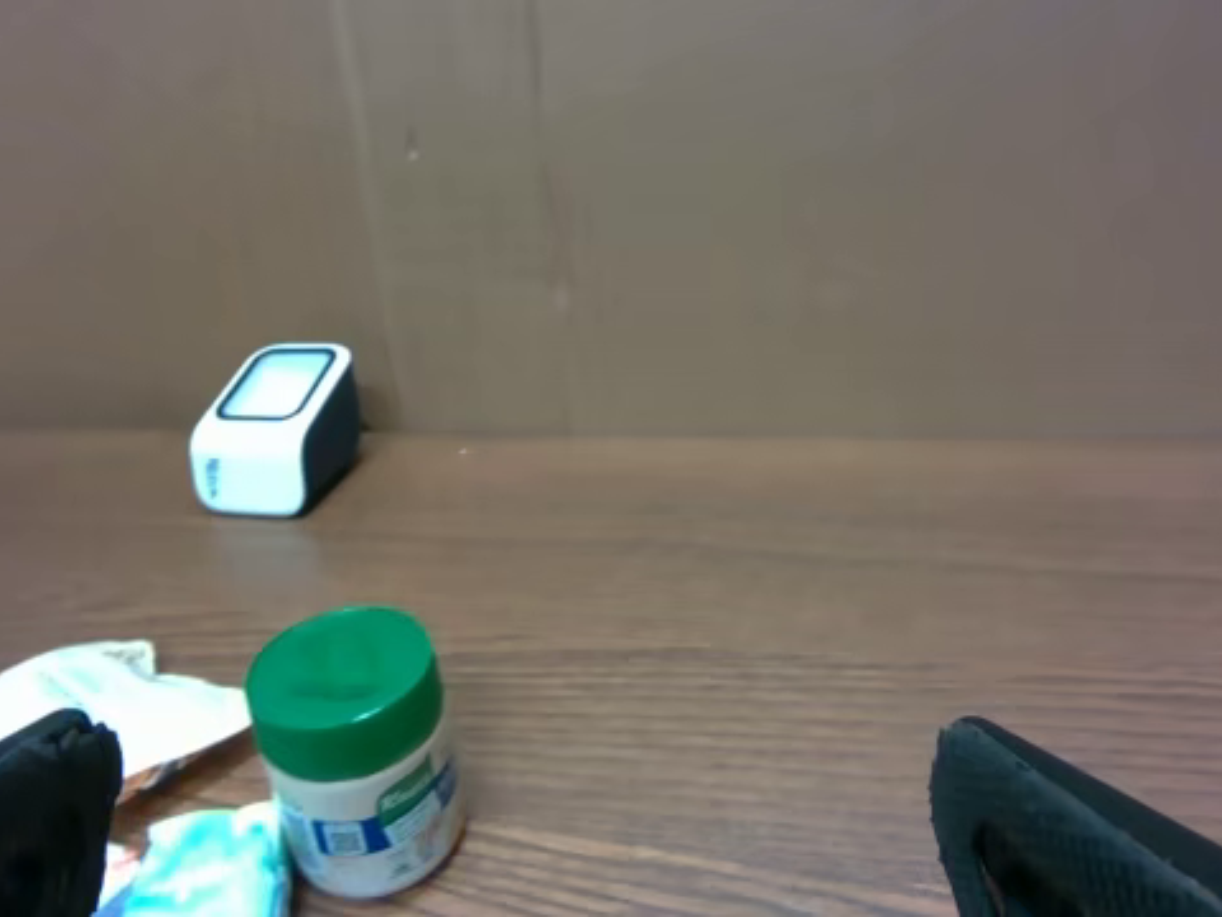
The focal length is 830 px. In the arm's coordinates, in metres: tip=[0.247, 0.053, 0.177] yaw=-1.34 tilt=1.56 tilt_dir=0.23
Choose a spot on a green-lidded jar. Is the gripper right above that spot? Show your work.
Green-lidded jar: at (357, 750)
Going straight down, the gripper lands: below the image
Error right in the image ~ -0.071 m
Error up in the image ~ 0.128 m
Image right, in the arm's axes = (cos(yaw), sin(yaw)) = (cos(-1.34), sin(-1.34)) = (0.229, -0.973)
Image up, in the arm's axes = (-sin(yaw), cos(yaw)) = (0.973, 0.229)
Move = error right * image right + error up * image up = -0.071 * (0.229, -0.973) + 0.128 * (0.973, 0.229) = (0.108, 0.098) m
New position = tip + move = (0.247, 0.053) + (0.108, 0.098) = (0.355, 0.151) m
Length of the move = sqrt(0.108**2 + 0.098**2) = 0.146 m
Lined up (within 0.02 m)? 0.146 >= 0.02, so no
